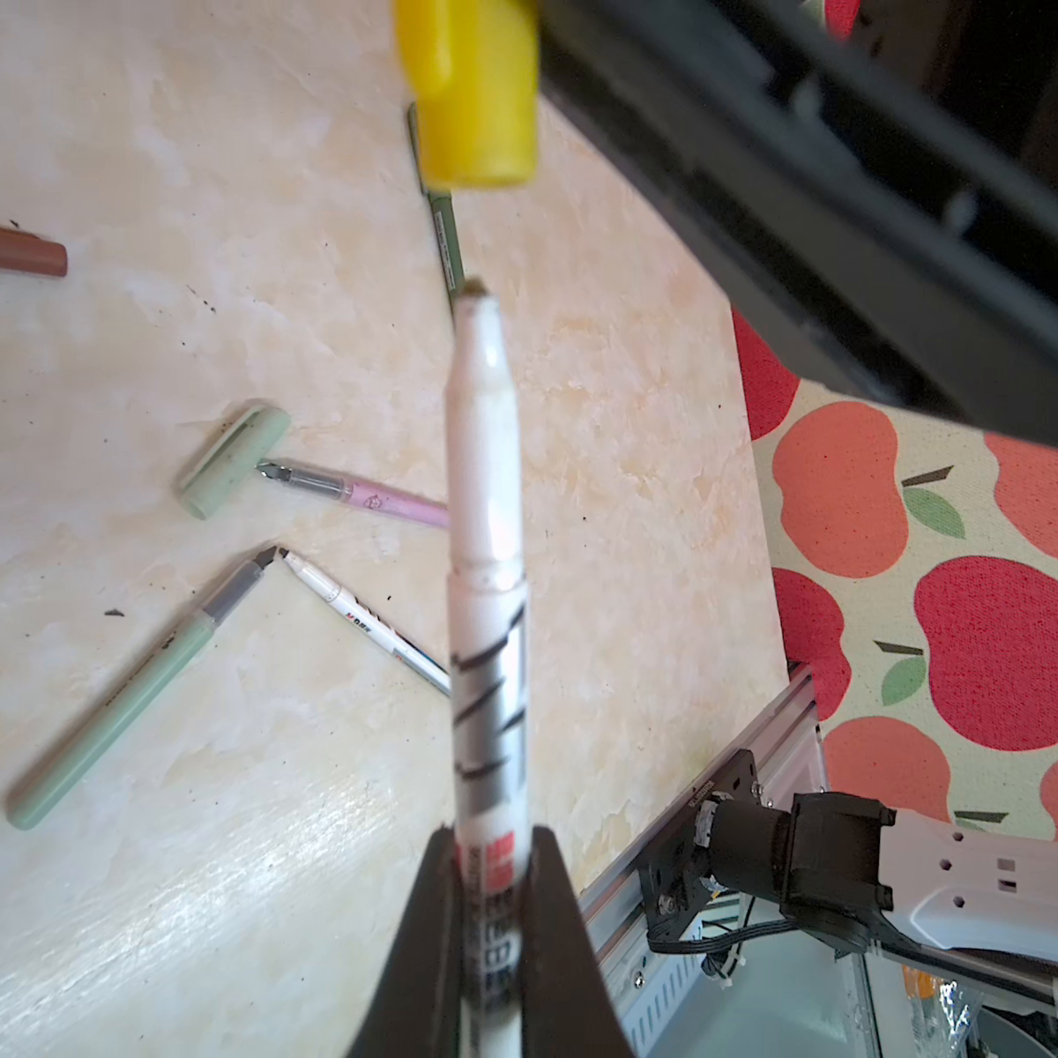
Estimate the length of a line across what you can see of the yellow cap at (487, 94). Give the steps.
Actual size ≈ 1.0 cm
Opposite edges: (415, 94), (535, 94)
Apparent size = 535 − 415 = 120 px
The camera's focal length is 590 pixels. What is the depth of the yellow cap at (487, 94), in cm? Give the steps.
Distance = focal length × actual size ÷ apparent size = 590 × 1.0 ÷ 120 = 4.9 cm
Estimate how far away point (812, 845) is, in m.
0.411
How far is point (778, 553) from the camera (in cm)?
73.3
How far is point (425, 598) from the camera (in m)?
0.324
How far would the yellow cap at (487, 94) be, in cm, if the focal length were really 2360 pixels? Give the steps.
Distance = focal length × actual size ÷ apparent size = 2360 × 1.0 ÷ 120 = 19.7 cm
